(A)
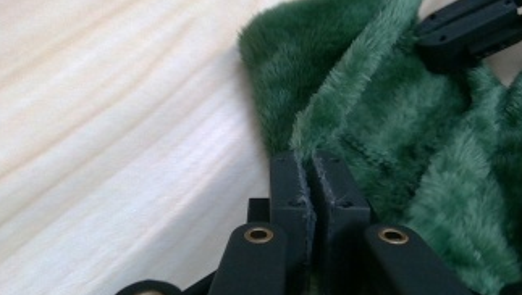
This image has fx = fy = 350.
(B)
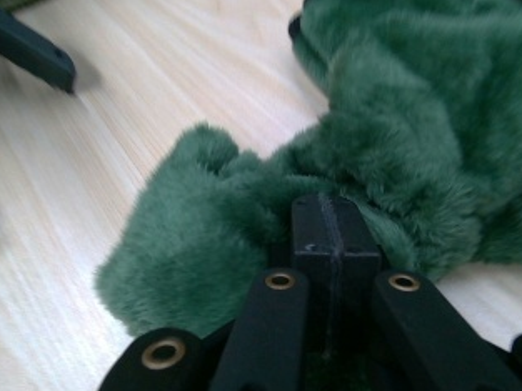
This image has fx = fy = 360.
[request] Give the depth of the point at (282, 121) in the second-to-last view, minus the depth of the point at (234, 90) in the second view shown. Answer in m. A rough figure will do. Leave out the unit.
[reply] -0.04
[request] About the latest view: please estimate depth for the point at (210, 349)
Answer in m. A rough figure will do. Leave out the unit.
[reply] 0.06
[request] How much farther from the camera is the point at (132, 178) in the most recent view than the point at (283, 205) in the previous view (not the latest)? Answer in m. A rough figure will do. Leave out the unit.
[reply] 0.08
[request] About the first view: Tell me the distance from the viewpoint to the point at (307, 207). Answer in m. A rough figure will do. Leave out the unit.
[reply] 0.08
